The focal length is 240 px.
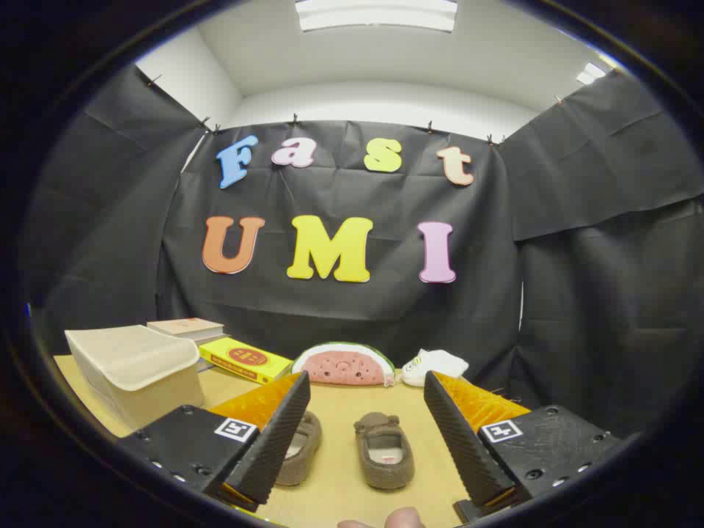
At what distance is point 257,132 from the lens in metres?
1.129

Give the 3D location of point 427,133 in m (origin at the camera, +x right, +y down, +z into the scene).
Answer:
(0.401, -0.845, 1.083)

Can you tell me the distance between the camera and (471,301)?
3.039 feet

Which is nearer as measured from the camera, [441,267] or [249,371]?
[249,371]

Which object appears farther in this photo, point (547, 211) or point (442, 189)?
point (442, 189)

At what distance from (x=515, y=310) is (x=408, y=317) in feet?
1.663

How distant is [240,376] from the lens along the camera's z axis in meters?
0.572

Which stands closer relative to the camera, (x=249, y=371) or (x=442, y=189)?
(x=249, y=371)

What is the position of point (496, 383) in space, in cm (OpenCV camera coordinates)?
(65.4, 64.6, 80.3)

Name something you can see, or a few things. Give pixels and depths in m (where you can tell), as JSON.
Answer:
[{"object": "table", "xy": [341, 485]}, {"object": "person", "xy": [403, 518]}, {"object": "watermelon-slice toy", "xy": [345, 364], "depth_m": 0.616}, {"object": "book", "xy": [187, 328], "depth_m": 0.632}, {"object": "yellow packet", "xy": [244, 360], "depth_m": 0.597}]

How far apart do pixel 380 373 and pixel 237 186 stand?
3.884ft

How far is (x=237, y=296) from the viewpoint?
3.227ft

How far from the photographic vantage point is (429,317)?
94.4 cm

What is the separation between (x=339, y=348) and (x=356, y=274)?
0.420m

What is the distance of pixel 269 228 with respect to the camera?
1043 millimetres

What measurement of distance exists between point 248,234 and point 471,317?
110.3 centimetres

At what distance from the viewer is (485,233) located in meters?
0.967

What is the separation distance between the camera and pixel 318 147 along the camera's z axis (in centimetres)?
110.1
